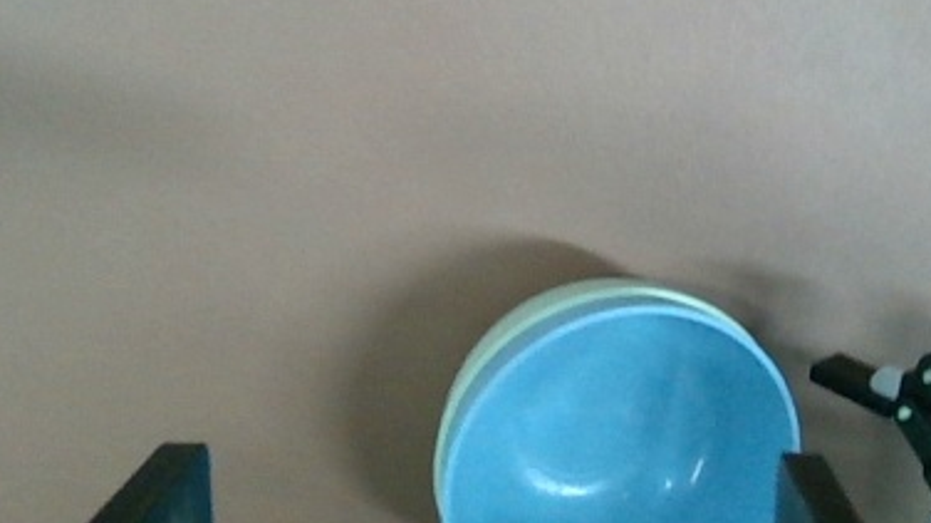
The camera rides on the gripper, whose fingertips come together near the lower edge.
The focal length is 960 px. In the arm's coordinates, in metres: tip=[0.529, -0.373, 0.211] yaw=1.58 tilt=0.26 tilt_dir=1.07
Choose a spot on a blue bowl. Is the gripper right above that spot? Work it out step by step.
Blue bowl: at (615, 439)
Going straight down, the gripper lands at: (403, 190)
Error right in the image ≈ 0.078 m
Error up in the image ≈ -0.105 m
Image right, in the arm's axes = (cos(yaw), sin(yaw)) = (cos(1.58), sin(1.58)) = (-0.009, 1.000)
Image up, in the arm's axes = (-sin(yaw), cos(yaw)) = (-1.000, -0.009)
Move = error right × image right + error up × image up = 0.078 × (-0.009, 1.000) + (-0.105) × (-1.000, -0.009) = (0.104, 0.079) m
Goal = tip + move = (0.529, -0.373) + (0.104, 0.079) = (0.633, -0.294) m
Distance to move = √(0.104² + 0.079²) = 0.131 m
Lined up (within 0.02 m)? 0.131 ≥ 0.02, so no
